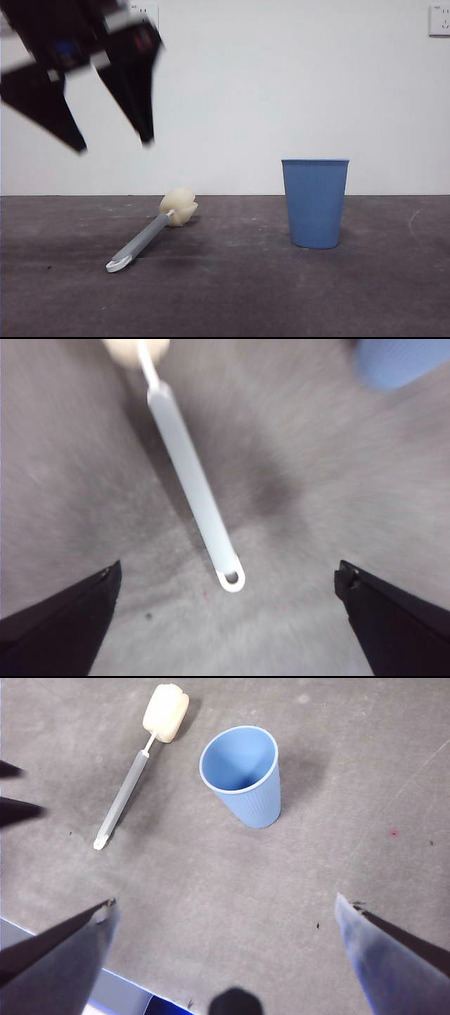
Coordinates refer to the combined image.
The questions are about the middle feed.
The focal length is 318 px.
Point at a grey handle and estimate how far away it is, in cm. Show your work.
Location: (190, 479)
Edge pixels: (175, 470), (199, 460)
Apparent span = √((199 − 175)² + (470 − 460)²) = 26 px
Actual span ≈ 2.1 cm
Distance = focal length × actual span / apparent span = 318 × 2.1 / 26 = 25.7 cm
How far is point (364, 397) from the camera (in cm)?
28.7
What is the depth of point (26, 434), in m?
0.25
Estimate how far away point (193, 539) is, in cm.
24.9
